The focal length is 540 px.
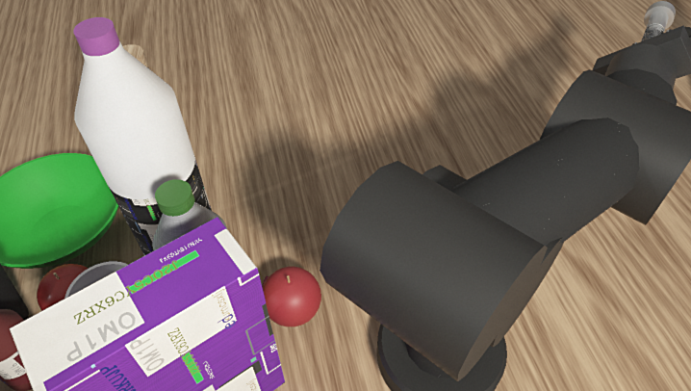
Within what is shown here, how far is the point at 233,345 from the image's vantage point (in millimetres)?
439

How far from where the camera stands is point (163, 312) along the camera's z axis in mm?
367

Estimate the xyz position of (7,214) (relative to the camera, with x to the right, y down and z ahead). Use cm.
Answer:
(-42.4, 2.4, 67.5)

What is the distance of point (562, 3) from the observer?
102.3 centimetres

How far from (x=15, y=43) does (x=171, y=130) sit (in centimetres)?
66.6

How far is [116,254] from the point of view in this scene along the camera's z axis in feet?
2.164

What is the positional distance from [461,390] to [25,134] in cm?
70.9

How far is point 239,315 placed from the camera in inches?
16.34

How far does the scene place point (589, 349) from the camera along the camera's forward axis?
1.889ft

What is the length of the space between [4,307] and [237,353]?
284mm

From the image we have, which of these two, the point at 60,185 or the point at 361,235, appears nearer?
the point at 361,235

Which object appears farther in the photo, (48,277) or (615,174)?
(48,277)

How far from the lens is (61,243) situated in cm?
66.7

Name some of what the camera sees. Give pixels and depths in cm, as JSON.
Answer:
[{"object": "box", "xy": [157, 343], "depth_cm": 37.1}, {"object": "bolt", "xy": [658, 18], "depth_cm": 62.2}, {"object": "bottle", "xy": [132, 128], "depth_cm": 45.4}]

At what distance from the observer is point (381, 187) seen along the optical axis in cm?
33.6

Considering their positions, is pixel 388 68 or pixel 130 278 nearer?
pixel 130 278

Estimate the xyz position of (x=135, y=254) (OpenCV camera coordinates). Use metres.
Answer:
(-0.258, 0.073, 0.659)

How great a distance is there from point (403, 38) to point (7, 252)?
68.7 cm
